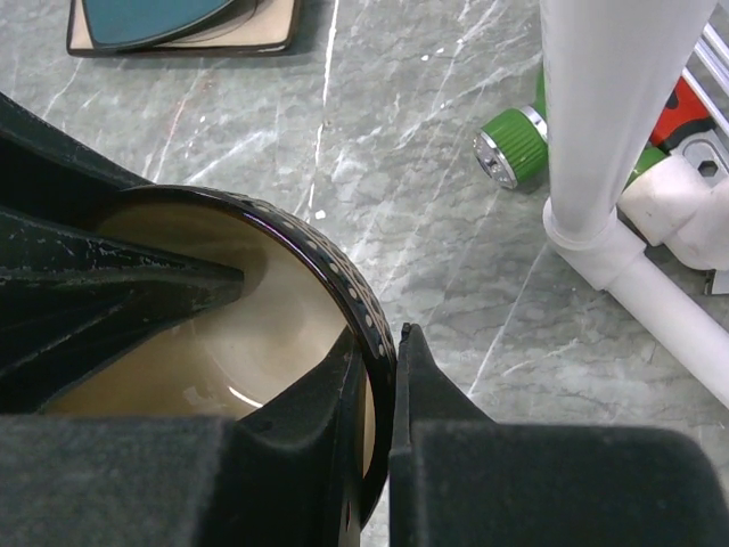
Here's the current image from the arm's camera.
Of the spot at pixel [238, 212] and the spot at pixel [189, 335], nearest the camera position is the spot at pixel [238, 212].
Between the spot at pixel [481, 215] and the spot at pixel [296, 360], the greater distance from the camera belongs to the spot at pixel [481, 215].
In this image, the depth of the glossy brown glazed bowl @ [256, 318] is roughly 177 mm.
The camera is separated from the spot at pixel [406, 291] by 305 mm.
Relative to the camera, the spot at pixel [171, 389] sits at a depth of 174 mm.
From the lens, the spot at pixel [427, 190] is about 306 mm away.
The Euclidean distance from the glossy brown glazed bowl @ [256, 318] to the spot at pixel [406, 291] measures 143 mm.
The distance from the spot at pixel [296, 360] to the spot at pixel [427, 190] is 166 mm.
